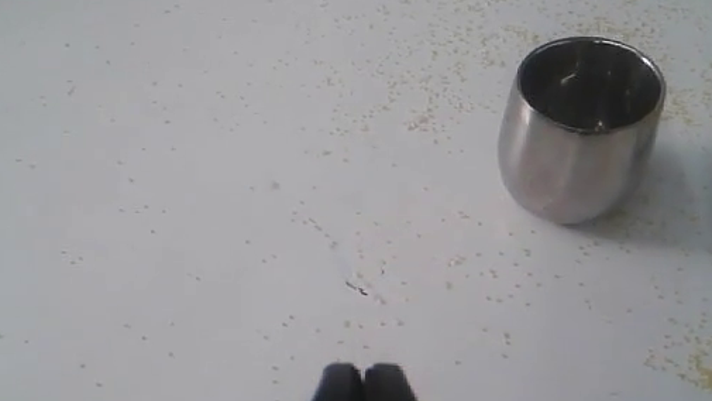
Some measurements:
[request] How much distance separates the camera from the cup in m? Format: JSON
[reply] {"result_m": 0.36}
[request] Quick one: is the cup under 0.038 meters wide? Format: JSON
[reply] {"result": false}
